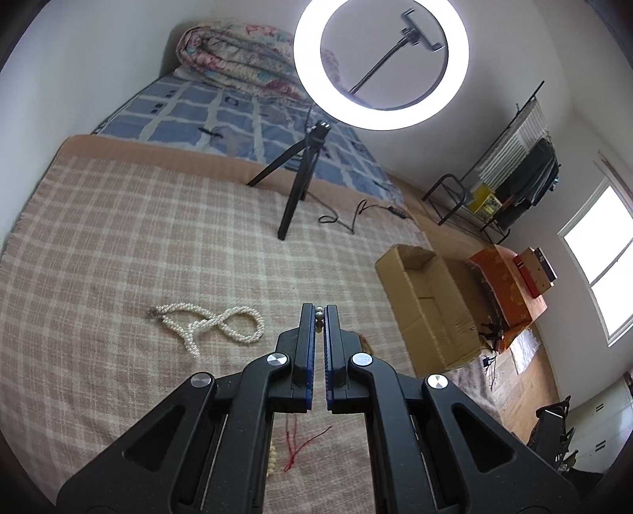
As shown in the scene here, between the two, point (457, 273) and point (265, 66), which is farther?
point (457, 273)

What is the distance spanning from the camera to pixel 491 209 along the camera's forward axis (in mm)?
1961

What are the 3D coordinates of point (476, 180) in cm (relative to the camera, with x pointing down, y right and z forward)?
(-66.1, 152.3, 191.5)

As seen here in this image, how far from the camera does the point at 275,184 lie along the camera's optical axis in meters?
0.496

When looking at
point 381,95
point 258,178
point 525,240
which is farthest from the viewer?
point 525,240

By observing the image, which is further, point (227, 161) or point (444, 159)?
point (444, 159)

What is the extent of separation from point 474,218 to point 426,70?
189.2 cm

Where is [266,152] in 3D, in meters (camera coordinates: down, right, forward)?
(-0.259, -0.134, 0.605)

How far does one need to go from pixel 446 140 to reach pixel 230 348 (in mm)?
2250

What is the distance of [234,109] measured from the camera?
69.3 centimetres

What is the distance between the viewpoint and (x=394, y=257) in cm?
43.4

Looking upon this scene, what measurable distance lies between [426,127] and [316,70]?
6.031ft

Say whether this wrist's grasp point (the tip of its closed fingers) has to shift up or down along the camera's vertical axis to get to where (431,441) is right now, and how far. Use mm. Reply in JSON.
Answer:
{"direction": "down", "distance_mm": 17}

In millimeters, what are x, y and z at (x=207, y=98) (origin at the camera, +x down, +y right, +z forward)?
(-525, -383, 668)

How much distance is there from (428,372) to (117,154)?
0.676m

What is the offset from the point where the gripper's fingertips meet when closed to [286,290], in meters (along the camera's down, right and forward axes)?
(0.024, -0.044, 0.217)

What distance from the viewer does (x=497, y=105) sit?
4.853ft

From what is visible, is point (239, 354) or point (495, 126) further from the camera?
point (495, 126)

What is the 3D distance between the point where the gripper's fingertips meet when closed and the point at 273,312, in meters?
0.197

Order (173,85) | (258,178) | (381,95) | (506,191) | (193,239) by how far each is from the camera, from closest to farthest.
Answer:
(193,239)
(258,178)
(173,85)
(381,95)
(506,191)

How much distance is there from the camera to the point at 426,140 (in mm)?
1773

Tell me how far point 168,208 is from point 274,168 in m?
0.200

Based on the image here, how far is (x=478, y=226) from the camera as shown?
2.653 metres

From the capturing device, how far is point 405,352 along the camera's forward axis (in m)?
0.376

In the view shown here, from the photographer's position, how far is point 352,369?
7.2 cm

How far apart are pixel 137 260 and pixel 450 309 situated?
585mm

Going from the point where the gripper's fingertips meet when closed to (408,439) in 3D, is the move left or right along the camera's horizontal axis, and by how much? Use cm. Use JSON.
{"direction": "right", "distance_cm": 2.1}
